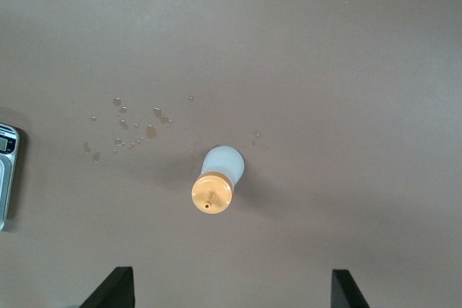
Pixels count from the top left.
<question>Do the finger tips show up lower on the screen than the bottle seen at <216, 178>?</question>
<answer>yes</answer>
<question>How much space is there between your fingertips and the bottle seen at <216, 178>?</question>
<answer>278 mm</answer>
